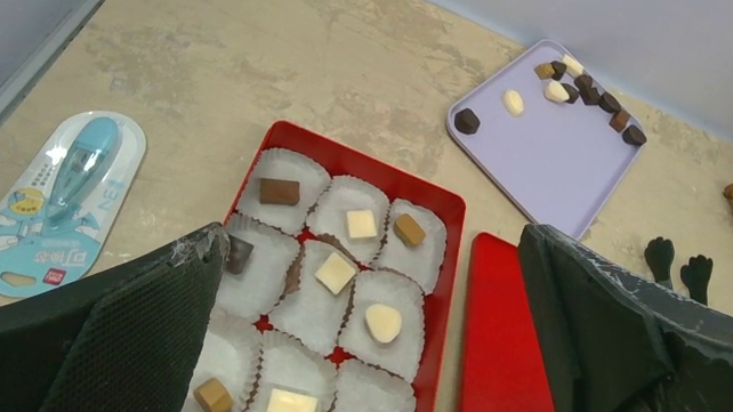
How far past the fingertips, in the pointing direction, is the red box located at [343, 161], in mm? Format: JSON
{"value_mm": 232}

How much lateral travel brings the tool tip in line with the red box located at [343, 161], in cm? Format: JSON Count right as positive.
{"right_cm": -5.6}

